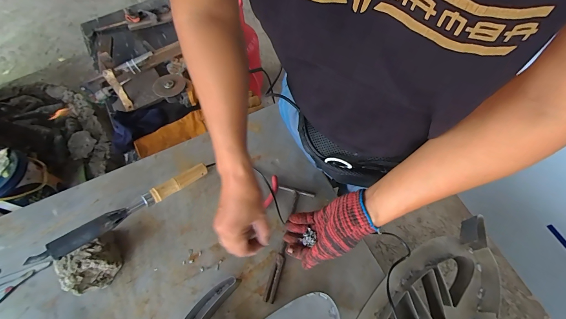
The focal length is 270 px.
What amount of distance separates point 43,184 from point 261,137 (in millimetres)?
1074

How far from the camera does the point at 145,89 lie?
36.77 inches

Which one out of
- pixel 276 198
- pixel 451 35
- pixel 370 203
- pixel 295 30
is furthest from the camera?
pixel 276 198

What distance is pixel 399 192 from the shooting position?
0.365 meters

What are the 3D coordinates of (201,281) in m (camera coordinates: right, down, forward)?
(-0.154, 0.231, 0.519)

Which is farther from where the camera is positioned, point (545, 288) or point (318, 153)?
point (545, 288)

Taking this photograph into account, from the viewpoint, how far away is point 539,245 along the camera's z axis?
1055 mm

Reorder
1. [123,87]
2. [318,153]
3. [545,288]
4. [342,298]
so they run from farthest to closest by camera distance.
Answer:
[545,288] → [123,87] → [342,298] → [318,153]

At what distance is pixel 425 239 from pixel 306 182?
0.975 metres

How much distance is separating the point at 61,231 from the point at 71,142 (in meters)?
1.057

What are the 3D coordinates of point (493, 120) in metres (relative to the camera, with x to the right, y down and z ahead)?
(0.217, -0.040, 0.283)

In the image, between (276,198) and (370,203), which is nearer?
(370,203)

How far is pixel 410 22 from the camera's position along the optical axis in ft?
0.695

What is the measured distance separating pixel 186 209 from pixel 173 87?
0.433m

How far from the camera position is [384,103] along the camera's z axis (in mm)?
304

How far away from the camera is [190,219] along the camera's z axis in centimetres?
57.7

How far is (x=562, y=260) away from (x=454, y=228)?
357 millimetres

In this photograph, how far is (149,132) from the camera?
859mm

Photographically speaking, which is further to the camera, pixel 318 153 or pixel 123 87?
pixel 123 87

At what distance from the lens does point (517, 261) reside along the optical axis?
110.8 centimetres

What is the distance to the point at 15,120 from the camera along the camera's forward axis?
4.686 feet

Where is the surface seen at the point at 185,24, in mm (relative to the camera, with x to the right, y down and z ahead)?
(-123, -170, 347)

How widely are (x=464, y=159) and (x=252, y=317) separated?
1.399ft
